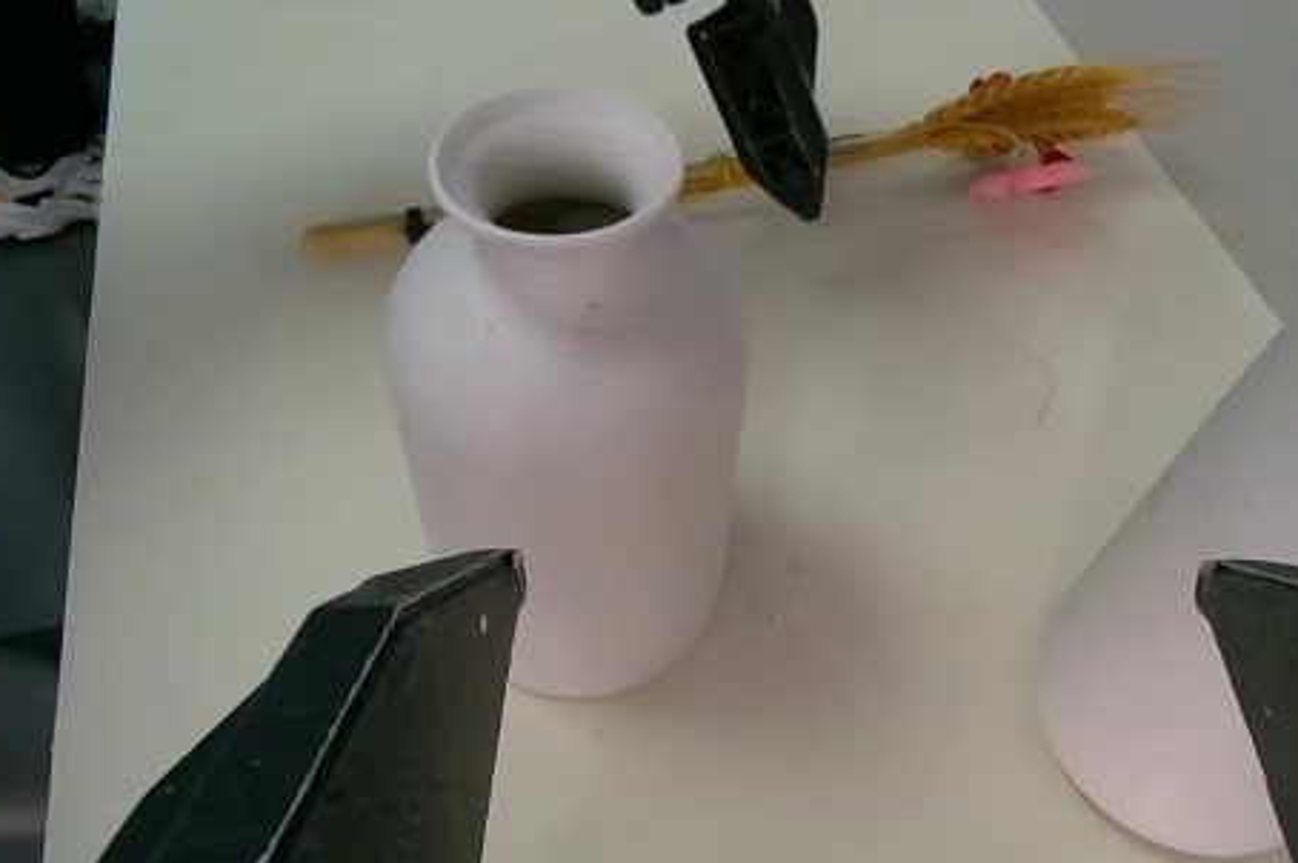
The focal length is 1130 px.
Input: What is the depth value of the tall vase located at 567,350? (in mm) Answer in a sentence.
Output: The tall vase located at 567,350 has a depth from the camera of 203 mm.
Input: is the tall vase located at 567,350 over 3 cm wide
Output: Yes
